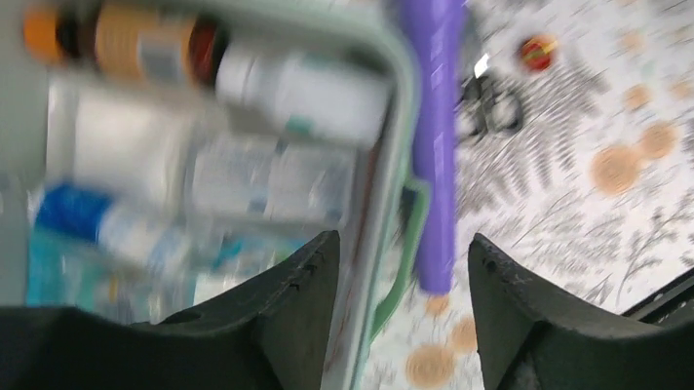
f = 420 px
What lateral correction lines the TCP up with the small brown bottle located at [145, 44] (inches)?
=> left: 5.7 inches
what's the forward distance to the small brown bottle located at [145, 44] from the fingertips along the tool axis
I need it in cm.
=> approximately 12.9 centimetres
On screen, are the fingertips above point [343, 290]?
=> yes
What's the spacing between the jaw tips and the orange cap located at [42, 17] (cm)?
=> approximately 25.7 centimetres
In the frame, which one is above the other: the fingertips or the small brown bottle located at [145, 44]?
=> the small brown bottle located at [145, 44]
